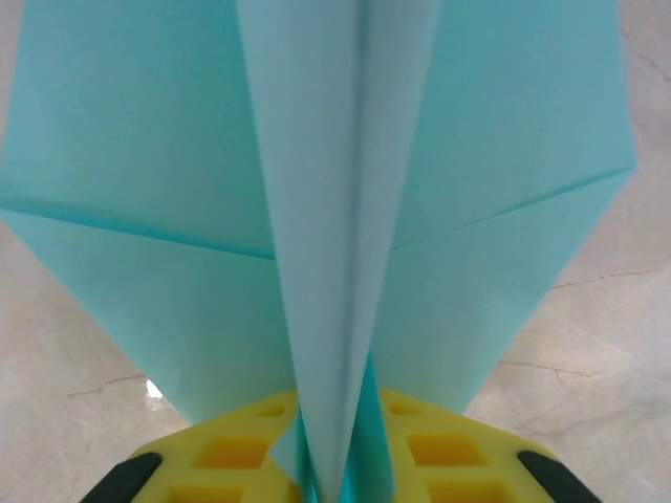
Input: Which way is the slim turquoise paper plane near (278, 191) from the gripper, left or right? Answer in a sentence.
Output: To grasp the slim turquoise paper plane near (278, 191), the jaws have to slide left.
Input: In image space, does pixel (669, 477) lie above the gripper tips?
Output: No.
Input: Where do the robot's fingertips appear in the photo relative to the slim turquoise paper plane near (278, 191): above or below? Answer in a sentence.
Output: The robot's fingertips appear below the slim turquoise paper plane near (278, 191) in the photo.
